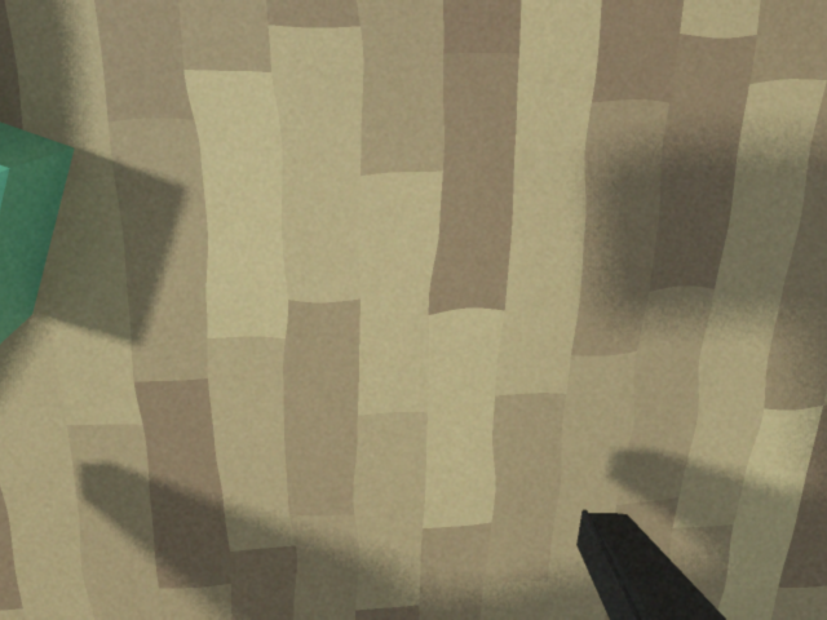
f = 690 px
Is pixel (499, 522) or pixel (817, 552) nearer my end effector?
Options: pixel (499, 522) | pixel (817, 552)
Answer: pixel (499, 522)
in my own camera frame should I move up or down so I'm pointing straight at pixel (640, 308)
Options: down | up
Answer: up
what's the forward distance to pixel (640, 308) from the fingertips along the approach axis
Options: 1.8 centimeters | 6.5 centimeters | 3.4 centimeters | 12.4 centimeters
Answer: 3.4 centimeters
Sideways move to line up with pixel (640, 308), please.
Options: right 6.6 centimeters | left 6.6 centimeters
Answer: right 6.6 centimeters
